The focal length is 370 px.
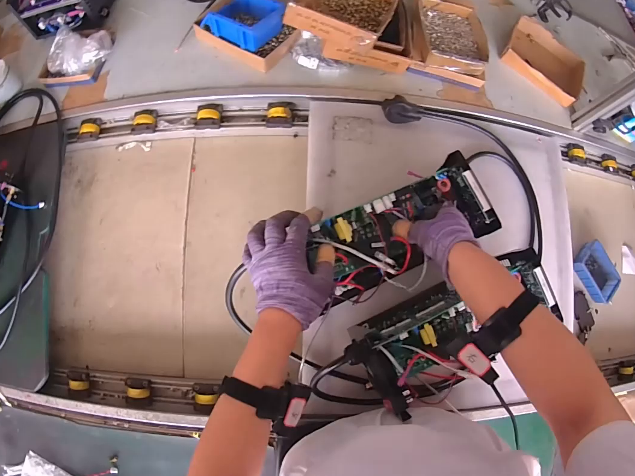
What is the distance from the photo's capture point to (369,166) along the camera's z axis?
2.259 ft

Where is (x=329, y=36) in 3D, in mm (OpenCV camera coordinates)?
(22, -386, 631)

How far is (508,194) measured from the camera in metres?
0.711

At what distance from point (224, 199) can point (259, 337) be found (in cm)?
42.1

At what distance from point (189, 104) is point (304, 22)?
11.53 inches

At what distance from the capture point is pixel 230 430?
343mm

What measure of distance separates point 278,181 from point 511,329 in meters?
0.569

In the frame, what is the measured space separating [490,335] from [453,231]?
4.95 inches

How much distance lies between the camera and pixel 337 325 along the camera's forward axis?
2.093 feet

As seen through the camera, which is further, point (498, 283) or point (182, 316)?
point (182, 316)

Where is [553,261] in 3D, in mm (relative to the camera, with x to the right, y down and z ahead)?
(519, 36, 695)

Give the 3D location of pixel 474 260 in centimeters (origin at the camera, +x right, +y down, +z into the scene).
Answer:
(16.8, 2.0, 37.3)

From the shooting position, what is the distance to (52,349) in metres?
0.673

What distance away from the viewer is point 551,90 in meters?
0.762

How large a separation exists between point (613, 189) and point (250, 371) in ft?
3.615

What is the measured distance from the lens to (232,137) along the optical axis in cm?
76.5

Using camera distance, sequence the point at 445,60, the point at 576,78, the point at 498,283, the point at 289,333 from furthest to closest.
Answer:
the point at 576,78 > the point at 445,60 > the point at 289,333 > the point at 498,283

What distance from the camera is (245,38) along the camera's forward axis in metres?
0.636

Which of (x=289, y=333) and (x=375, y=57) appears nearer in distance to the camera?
(x=289, y=333)

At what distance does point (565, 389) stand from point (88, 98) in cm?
99.2

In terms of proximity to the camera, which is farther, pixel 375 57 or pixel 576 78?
pixel 576 78

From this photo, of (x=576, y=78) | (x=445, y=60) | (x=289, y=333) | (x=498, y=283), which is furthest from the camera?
(x=576, y=78)

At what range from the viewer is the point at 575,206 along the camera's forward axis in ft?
2.818
